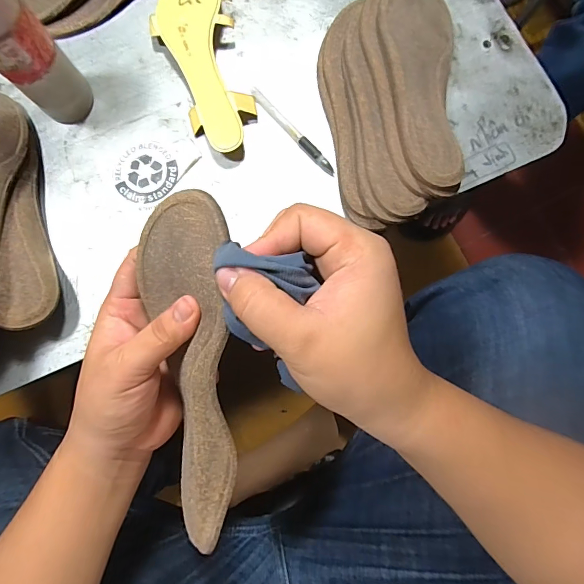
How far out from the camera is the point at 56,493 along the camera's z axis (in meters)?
0.267

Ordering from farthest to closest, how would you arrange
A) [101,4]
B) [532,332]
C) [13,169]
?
1. [101,4]
2. [13,169]
3. [532,332]

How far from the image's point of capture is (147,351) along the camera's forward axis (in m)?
0.248

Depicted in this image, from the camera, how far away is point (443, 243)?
0.859 meters

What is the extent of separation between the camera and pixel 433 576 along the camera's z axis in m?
0.342

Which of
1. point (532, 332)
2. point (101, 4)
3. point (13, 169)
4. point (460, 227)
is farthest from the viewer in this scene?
point (460, 227)

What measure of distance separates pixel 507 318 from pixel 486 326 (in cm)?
1.7

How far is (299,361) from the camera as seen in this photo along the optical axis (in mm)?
201

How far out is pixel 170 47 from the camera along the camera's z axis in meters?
0.403

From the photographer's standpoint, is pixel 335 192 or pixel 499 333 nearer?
pixel 499 333

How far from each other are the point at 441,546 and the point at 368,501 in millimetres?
69

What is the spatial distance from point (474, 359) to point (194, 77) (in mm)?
398

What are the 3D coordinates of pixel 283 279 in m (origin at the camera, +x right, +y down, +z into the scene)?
(-0.005, -0.008, 0.211)

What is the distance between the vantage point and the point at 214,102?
0.400 metres

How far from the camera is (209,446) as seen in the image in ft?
0.890

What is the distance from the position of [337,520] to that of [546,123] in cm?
47.3

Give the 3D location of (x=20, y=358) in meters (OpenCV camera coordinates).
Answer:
(-0.279, 0.067, 0.387)

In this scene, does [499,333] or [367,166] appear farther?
[367,166]

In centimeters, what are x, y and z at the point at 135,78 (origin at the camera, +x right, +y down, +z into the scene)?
(-18.1, -24.7, 42.1)

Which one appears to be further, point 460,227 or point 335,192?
point 460,227

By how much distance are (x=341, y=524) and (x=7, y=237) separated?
0.435m

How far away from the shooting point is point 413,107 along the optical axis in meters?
0.372

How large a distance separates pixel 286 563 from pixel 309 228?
1.135ft
